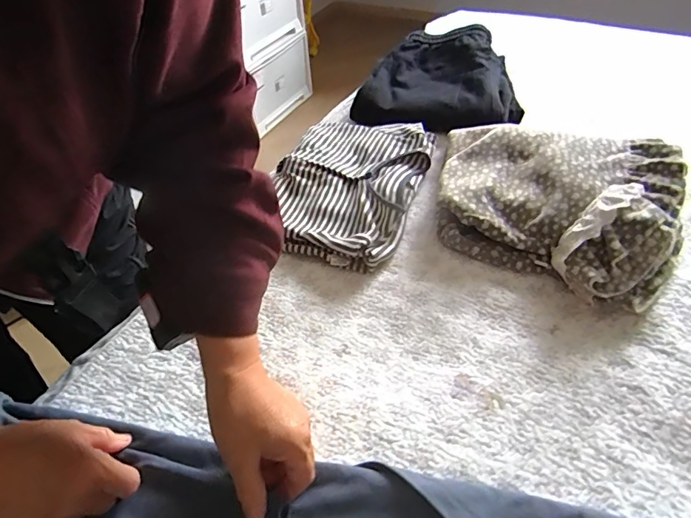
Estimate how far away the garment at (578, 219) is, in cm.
56.8
